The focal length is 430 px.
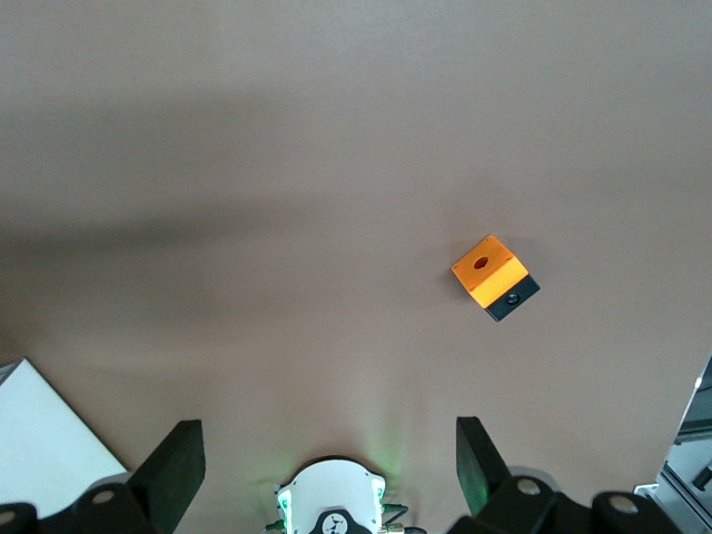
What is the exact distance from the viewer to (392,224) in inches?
22.05

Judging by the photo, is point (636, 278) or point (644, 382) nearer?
point (636, 278)

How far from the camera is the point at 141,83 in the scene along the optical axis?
17.78 inches

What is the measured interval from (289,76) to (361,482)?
62.8cm

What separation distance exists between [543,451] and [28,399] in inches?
32.71

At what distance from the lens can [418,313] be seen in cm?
62.9

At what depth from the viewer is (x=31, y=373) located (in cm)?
56.8

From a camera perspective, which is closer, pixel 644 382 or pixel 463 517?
pixel 463 517

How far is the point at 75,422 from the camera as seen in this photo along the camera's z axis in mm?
608

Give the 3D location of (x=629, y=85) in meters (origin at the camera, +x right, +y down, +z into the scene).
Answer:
(0.329, -0.223, 0.518)

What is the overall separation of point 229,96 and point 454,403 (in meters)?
0.570

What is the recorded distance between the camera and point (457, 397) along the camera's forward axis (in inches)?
28.11

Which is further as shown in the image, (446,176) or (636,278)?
(636,278)

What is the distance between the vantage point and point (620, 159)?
0.560 meters

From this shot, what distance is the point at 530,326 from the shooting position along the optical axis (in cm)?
66.6

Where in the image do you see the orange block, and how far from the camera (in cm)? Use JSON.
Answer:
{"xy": [492, 277], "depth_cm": 52.8}

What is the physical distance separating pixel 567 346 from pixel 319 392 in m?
0.406

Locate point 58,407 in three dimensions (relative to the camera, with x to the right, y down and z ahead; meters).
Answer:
(-0.414, 0.192, 0.589)
